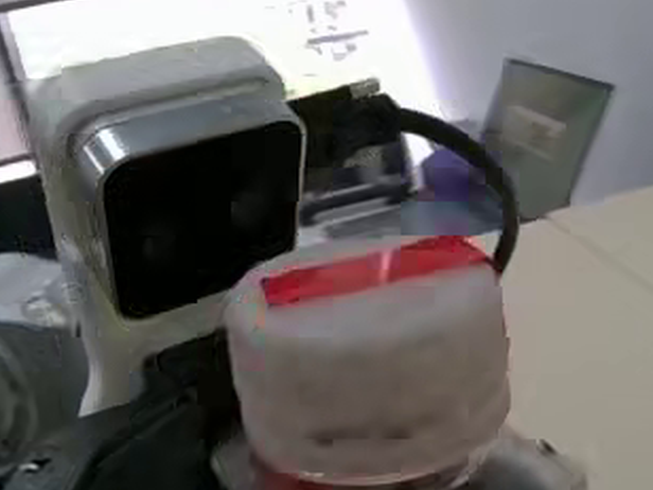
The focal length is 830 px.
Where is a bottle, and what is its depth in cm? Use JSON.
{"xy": [408, 448], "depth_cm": 10.9}
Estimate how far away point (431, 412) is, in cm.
10.8
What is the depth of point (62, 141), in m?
0.141
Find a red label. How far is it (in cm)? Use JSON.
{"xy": [439, 253], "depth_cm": 12.0}
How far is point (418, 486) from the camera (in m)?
0.115
